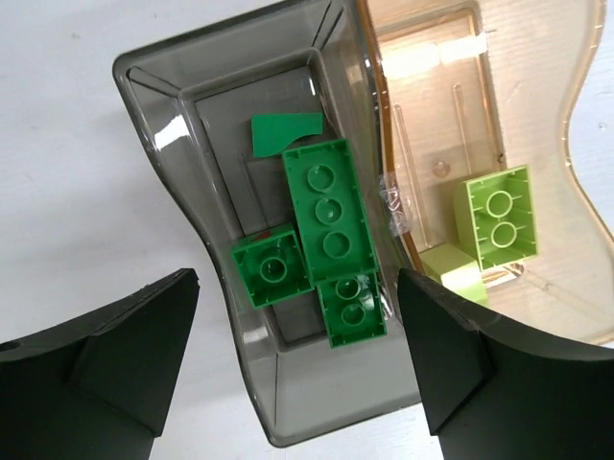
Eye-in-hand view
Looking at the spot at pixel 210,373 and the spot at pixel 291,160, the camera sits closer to the spot at pixel 291,160.
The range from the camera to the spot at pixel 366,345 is 0.197 m.
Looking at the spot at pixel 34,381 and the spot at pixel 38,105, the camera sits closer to the spot at pixel 34,381.
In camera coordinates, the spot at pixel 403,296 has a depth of 0.140 m.
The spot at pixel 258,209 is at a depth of 0.195 m.
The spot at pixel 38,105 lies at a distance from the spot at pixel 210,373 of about 0.165 m.
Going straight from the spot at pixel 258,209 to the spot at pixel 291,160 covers 0.036 m.
